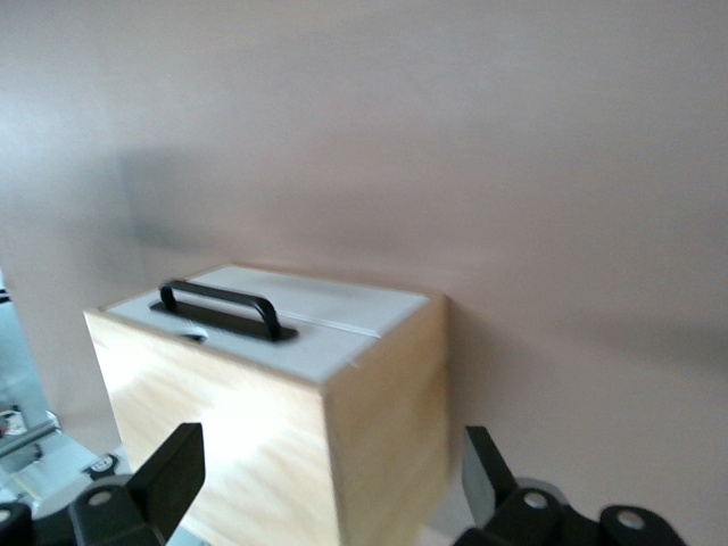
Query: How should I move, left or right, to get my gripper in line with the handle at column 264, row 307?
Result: left
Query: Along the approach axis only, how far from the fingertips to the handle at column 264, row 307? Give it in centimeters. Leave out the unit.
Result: 21.8
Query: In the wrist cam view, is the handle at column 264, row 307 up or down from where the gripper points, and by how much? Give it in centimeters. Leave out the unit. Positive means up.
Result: +0.6
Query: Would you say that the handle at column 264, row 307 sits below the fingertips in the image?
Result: no
